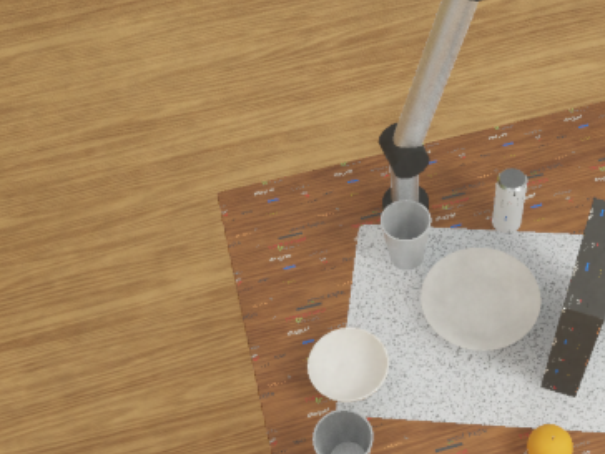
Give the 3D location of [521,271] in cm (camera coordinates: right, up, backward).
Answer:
(38.9, -7.9, -147.2)

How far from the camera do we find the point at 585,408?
1.33 metres

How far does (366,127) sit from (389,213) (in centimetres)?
112.0

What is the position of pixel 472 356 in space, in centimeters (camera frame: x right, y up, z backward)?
(29.1, -22.1, -141.0)

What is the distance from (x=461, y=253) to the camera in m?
1.51

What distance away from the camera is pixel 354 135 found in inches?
100.57

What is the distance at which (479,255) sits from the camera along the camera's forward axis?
1.50 metres

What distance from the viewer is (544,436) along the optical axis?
1.25 m

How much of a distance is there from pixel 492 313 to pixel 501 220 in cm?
17.9

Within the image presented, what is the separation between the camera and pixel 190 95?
2.73 m

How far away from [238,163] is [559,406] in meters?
1.43

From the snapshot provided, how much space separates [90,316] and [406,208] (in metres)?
1.13

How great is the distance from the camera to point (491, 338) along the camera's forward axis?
1.41 m

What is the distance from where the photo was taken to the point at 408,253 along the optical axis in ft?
4.81
